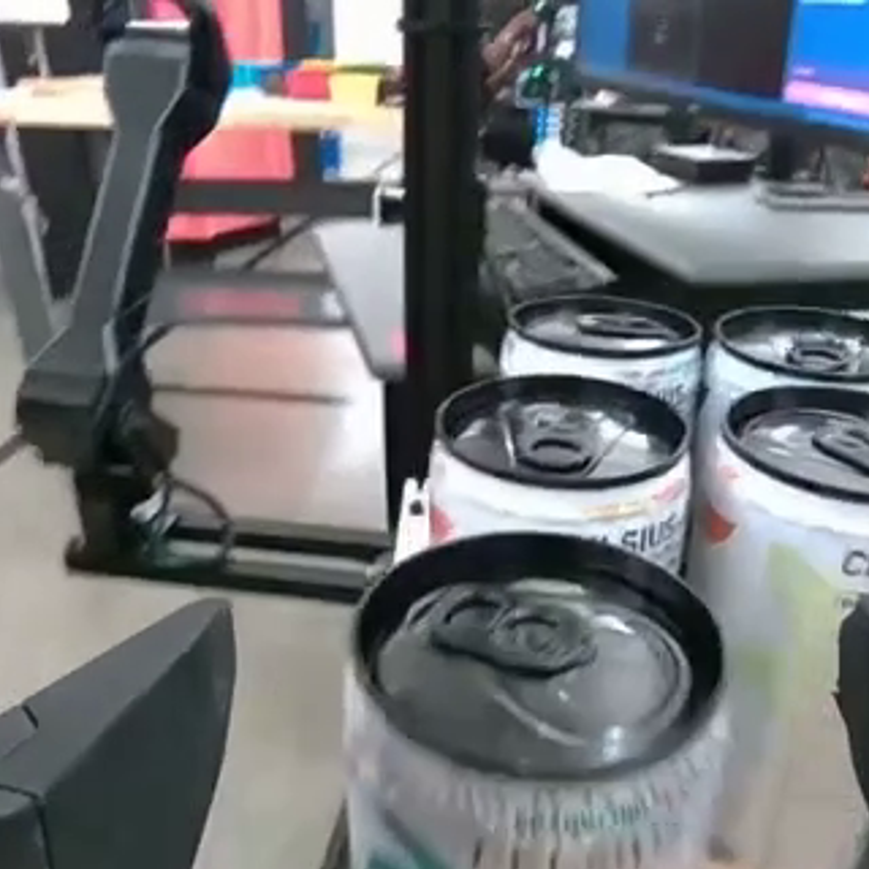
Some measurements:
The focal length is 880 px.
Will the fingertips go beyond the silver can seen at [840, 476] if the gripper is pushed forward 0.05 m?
No.

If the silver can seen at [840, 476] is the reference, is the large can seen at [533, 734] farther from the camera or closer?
Closer.

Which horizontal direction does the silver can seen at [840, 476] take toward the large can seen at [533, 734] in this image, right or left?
Left.

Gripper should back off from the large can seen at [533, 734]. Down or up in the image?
Up.

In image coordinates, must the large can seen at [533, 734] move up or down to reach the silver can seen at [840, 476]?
Up.

